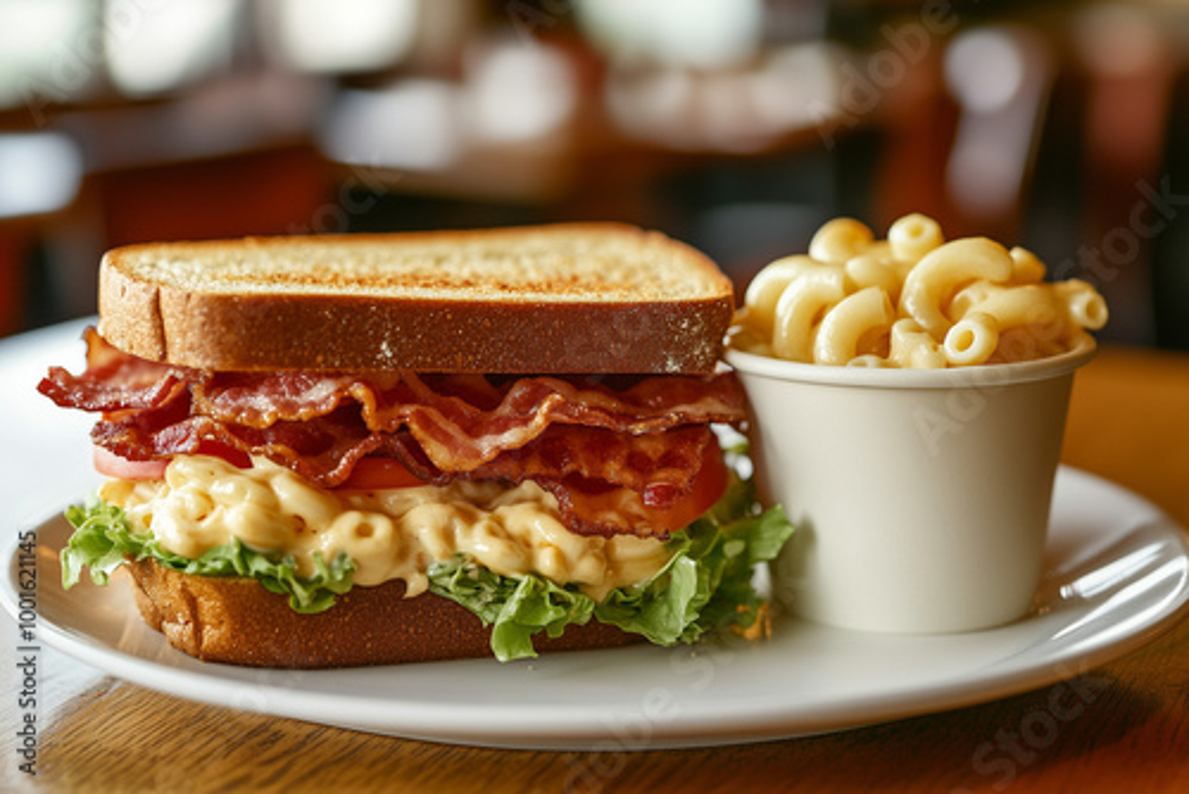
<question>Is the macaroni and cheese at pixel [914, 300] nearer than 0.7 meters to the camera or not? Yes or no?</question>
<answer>yes</answer>
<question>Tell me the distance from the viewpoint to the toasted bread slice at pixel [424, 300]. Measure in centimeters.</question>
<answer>Maybe 40.8 centimeters.</answer>
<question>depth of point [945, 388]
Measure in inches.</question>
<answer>About 16.0 inches.</answer>
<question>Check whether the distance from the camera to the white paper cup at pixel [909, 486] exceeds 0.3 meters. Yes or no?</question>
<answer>yes</answer>
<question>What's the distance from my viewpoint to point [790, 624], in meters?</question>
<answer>Point [790, 624] sits about 0.431 meters away.</answer>
